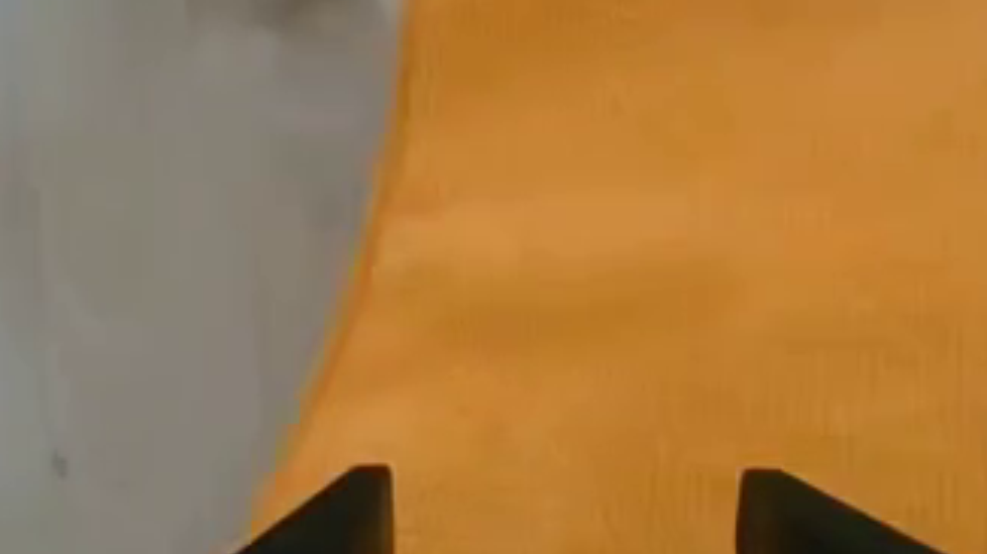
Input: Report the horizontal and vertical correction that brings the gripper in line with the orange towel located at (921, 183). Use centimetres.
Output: 6.5 right, 2.2 up
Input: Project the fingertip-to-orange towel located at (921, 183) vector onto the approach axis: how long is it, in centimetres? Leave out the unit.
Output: 7.5
